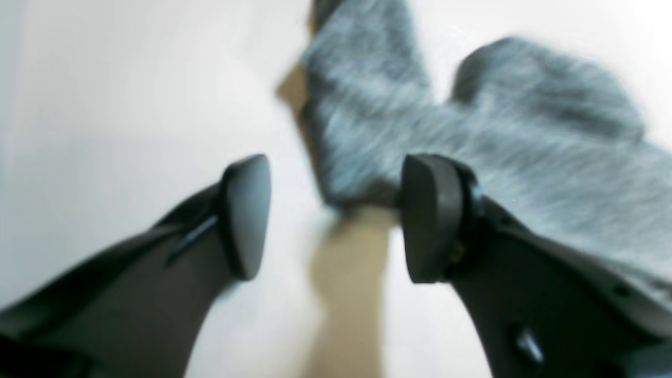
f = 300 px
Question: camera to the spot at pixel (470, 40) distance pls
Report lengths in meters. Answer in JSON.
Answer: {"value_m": 0.157}

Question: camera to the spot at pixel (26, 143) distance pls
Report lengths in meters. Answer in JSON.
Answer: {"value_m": 0.114}

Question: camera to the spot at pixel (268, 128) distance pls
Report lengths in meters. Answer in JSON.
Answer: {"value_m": 0.130}

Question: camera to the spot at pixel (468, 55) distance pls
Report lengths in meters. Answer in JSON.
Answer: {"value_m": 0.148}

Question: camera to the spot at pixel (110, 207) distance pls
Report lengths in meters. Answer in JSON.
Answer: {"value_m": 0.114}

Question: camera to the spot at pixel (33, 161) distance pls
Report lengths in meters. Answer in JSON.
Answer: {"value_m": 0.113}

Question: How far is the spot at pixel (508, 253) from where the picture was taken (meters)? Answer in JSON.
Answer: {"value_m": 0.068}

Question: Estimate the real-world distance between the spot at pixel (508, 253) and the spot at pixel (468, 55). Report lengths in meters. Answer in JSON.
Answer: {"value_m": 0.116}

